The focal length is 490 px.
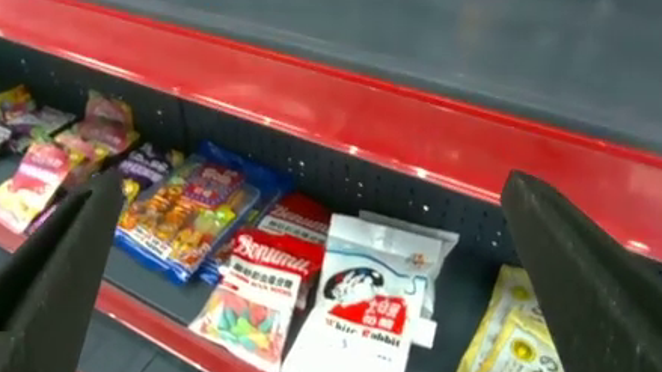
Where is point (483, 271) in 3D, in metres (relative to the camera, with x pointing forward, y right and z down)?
(0.692, 0.203, 0.117)

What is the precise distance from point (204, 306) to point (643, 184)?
1.733 feet

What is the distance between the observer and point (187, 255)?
0.651 meters

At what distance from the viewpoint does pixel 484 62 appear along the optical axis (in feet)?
0.886

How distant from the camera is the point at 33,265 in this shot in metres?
0.085

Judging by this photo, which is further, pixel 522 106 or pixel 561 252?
pixel 522 106

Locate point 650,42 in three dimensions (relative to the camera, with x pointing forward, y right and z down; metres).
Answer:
(0.302, 0.176, -0.079)

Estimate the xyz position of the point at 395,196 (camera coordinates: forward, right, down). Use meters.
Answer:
(0.723, 0.090, 0.016)

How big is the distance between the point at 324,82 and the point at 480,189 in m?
0.093

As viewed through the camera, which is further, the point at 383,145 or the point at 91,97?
the point at 91,97

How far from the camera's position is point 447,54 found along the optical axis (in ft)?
0.894

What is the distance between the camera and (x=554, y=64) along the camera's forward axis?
0.274 metres

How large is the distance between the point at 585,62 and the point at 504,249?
1.482 ft

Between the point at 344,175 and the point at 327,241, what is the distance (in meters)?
0.125

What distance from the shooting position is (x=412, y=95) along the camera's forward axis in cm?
24.7

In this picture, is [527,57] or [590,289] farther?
[527,57]

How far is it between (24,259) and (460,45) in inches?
9.98

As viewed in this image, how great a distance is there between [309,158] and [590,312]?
66.4 cm

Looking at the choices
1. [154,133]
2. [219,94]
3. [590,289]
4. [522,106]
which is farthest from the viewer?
[154,133]

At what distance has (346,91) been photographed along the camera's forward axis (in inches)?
10.13

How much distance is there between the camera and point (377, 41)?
0.925 ft

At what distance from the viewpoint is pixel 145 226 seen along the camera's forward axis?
0.682m

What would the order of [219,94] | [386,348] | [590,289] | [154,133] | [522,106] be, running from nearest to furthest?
[590,289]
[522,106]
[219,94]
[386,348]
[154,133]
